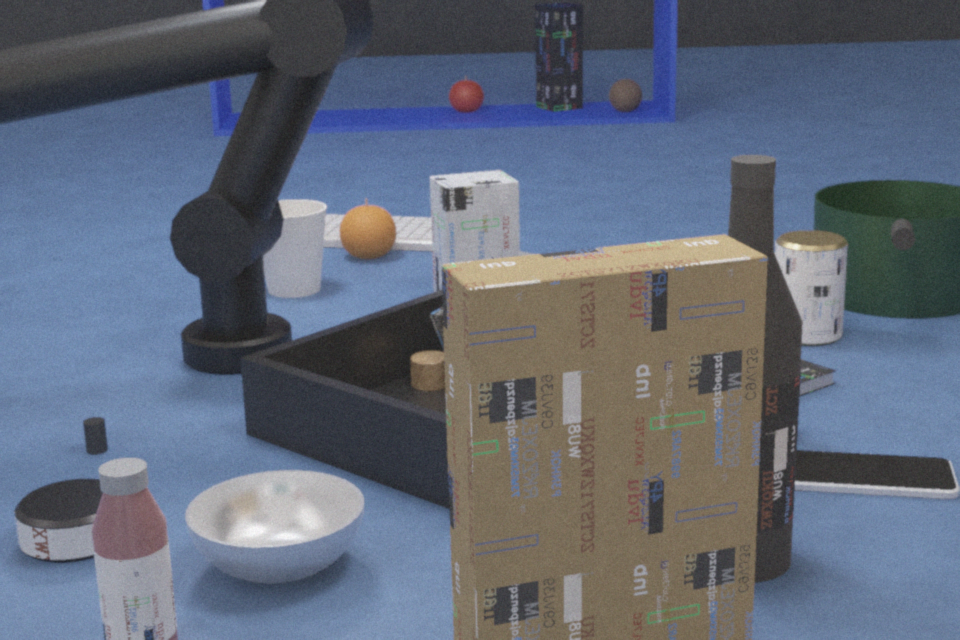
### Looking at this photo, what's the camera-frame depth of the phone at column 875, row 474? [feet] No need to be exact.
4 ft

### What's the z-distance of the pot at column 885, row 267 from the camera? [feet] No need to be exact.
5 ft

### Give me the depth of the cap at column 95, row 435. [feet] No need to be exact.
4 ft

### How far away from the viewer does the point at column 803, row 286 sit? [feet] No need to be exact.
5 ft

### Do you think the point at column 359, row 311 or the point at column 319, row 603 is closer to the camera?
the point at column 319, row 603

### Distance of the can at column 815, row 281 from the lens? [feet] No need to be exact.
5 ft

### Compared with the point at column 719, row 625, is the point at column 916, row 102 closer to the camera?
no

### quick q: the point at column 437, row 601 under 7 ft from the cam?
yes

